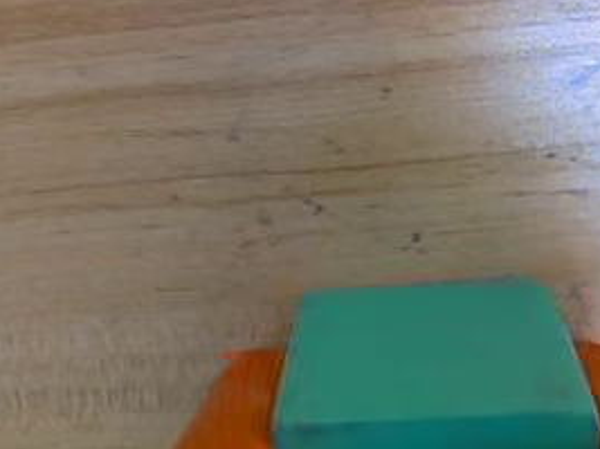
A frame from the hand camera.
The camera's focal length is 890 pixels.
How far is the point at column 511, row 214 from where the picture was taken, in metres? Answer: The point at column 511, row 214 sits about 0.14 metres away.
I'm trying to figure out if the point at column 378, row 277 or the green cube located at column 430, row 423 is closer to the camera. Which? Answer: I'd say the green cube located at column 430, row 423.
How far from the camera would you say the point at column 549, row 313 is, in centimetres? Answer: That's 13 centimetres.
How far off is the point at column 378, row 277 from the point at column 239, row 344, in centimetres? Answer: My estimate is 3 centimetres.
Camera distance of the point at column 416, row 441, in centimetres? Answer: The camera is 10 centimetres from the point at column 416, row 441.
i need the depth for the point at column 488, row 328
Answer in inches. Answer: About 5 inches from the camera.
